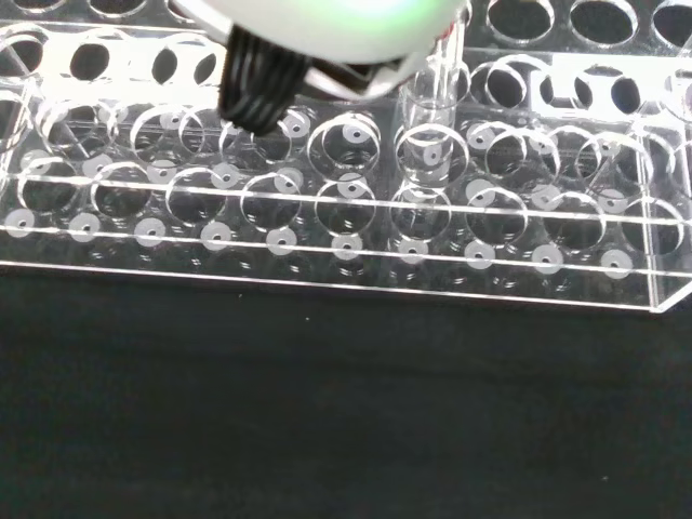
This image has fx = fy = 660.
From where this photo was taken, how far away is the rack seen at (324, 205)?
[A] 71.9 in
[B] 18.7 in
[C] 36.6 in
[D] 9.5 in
D
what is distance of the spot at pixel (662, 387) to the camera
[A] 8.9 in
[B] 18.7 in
A
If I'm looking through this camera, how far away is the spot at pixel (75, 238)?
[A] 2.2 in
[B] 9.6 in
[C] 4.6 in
B
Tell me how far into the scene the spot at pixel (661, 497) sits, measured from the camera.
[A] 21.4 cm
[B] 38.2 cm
A
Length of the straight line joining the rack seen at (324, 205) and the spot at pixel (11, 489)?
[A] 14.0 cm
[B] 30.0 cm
A
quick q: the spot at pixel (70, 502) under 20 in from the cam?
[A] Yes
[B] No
A
